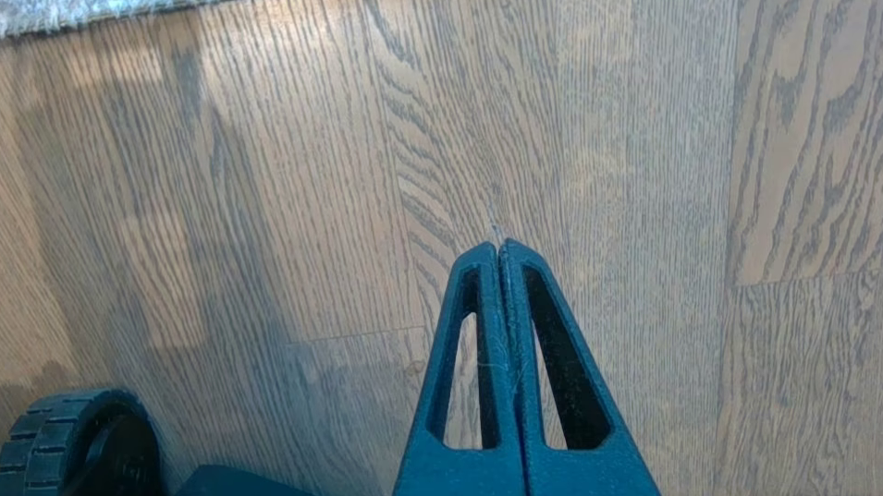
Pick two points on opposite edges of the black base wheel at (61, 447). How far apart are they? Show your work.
Physical size: about 12.2 cm
Edges: (0, 448), (156, 447)
Size in the image = sqrt((156 - 0)^2 + (448 - 447)^2) = 156 px
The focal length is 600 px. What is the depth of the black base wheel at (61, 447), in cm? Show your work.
Depth = focal length * physical size / size in the image = 600 * 12.2 / 156 = 46.9 cm
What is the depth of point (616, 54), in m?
0.41
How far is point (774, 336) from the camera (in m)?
0.50
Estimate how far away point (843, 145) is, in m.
0.44
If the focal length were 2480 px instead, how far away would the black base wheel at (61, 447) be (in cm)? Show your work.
Depth = focal length * physical size / size in the image = 2480 * 12.2 / 156 = 193.9 cm
